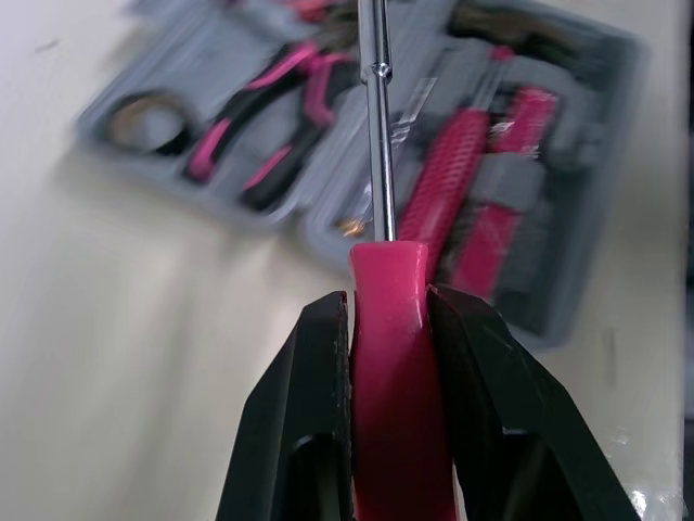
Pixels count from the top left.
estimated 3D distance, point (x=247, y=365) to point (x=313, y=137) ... 10.8 centimeters
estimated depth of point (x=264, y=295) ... 18.9 centimeters
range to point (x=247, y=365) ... 17.9 centimeters
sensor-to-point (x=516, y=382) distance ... 6.2 centimeters
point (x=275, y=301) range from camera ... 18.8 centimeters
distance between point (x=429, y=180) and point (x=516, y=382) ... 14.3 centimeters
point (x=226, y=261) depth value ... 19.5 centimeters
